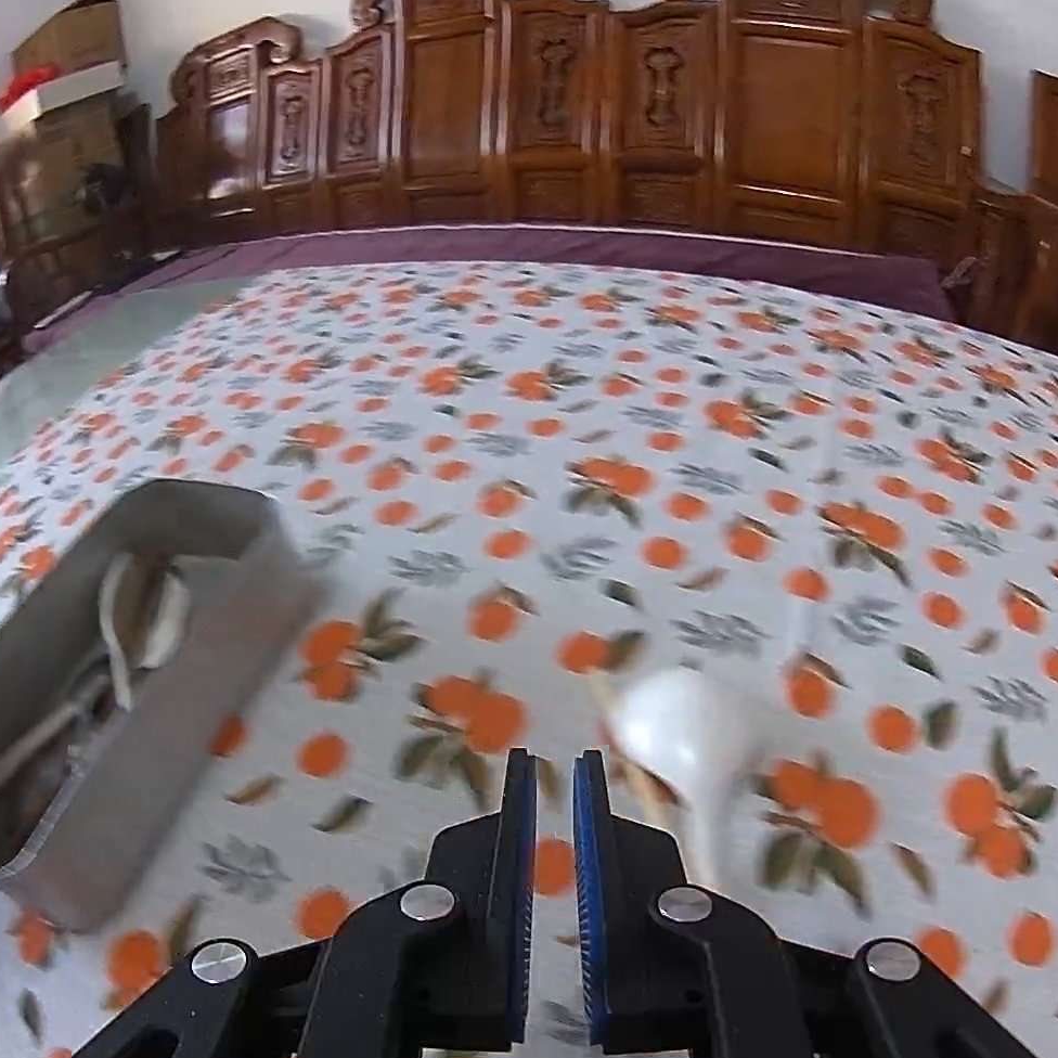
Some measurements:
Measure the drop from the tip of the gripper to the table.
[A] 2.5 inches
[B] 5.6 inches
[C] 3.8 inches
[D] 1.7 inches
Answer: [C] 3.8 inches
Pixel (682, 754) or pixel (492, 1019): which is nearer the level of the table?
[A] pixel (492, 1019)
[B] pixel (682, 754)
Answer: [B] pixel (682, 754)
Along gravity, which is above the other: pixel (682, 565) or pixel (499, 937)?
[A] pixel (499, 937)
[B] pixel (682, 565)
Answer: [A] pixel (499, 937)
